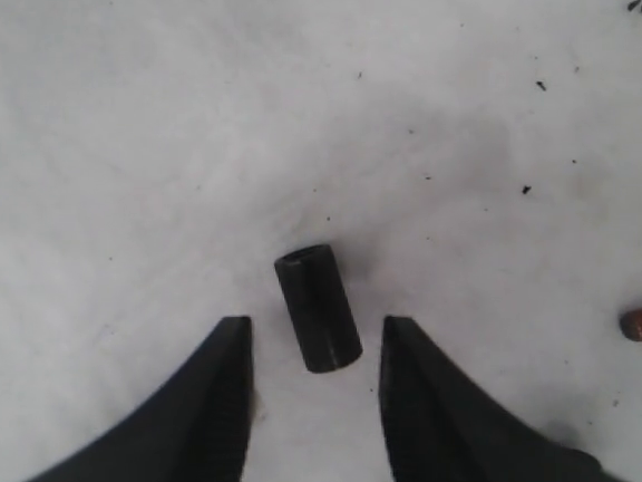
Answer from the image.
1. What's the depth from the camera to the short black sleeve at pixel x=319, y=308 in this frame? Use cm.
about 16.3 cm
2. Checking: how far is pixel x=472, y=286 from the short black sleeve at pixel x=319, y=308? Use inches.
about 2.2 in
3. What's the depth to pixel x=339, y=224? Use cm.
about 17.5 cm
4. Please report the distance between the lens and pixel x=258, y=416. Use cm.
about 18.0 cm
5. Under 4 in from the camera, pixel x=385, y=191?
nope
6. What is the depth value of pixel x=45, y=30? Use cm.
about 15.4 cm
